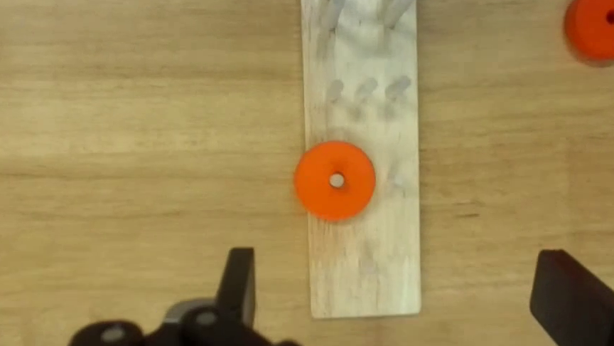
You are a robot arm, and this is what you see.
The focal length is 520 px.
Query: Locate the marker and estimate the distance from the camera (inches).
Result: No marker in view, so I can't say.
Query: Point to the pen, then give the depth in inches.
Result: I don't see any pen in this image.
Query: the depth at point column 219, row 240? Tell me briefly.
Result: Approximately 10.2 inches.
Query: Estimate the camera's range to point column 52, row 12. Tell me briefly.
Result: Somewhere near 10.1 inches.
